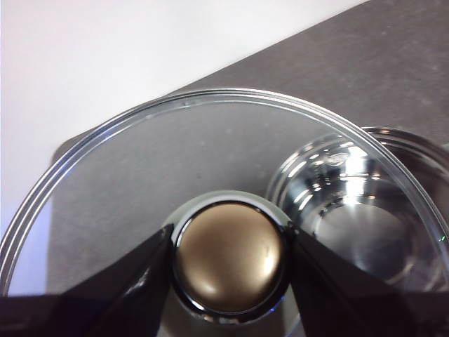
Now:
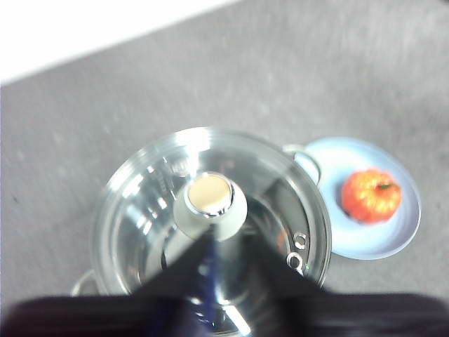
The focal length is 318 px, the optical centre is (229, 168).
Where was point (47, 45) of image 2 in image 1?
[222, 54]
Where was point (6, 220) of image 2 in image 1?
[192, 191]
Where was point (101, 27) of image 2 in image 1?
[265, 33]
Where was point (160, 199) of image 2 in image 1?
[314, 182]
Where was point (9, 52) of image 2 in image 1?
[195, 61]
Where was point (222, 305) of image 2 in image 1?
hidden
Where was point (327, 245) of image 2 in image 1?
out of view
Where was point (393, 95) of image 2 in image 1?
out of view
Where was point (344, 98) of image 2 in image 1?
out of view
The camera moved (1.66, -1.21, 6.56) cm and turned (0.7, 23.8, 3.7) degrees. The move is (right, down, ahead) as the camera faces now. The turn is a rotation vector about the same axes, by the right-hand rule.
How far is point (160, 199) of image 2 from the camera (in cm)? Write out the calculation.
In image 1: (314, 182)
Lens distortion: small
With the camera's turn undone = (314, 182) rotated by (-0.7, -23.8, -3.7) degrees = (181, 184)
Disparity in x = 181 - 160 = 21 px
Pixels from centre = 181 - 229 = -48 px
Depth = (focal length * move right - pixels from centre * move ahead) / disparity = (318 * 1.66 - (-48) * 6.56) / 21 = (527.88 - (-314.88)) / 21 = 842.76 / 21 = 40.1 cm
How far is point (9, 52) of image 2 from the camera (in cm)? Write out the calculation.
In image 1: (195, 61)
Lens distortion: small
With the camera's turn undone = (195, 61) rotated by (-0.7, -23.8, -3.7) degrees = (38, 57)
Disparity in x = 38 - 9 = 29 px
Pixels from centre = 38 - 229 = -191 px
Depth = (focal length * move right - pixels from centre * move ahead) / disparity = (318 * 1.66 - (-191) * 6.56) / 29 = (527.88 - (-1252.96)) / 29 = 1780.84 / 29 = 61.4 cm
